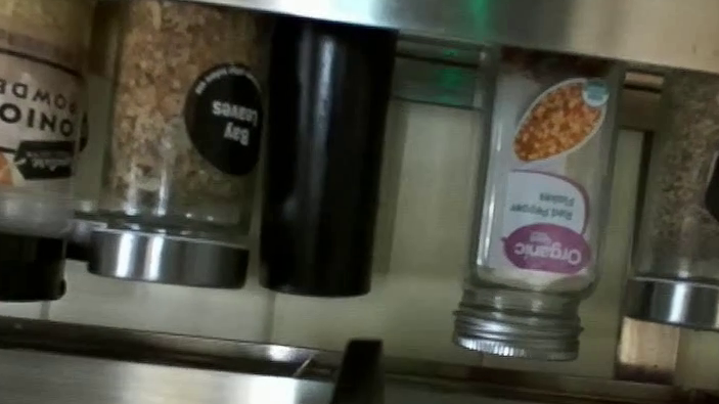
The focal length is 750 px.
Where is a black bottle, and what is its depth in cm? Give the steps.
Pixel: (326, 159)
Edge pixels: (266, 153), (381, 164)
Size in pixels = √((381 − 266)² + (164 − 153)²) = 116 px
Physical size ≈ 3.5 cm
Distance = focal length × physical size / size in pixels = 750 × 3.5 / 116 = 22.6 cm
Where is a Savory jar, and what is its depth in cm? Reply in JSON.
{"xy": [715, 188], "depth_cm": 22.6}
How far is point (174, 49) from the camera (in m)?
0.204
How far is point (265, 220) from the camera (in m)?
0.235
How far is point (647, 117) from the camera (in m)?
0.272
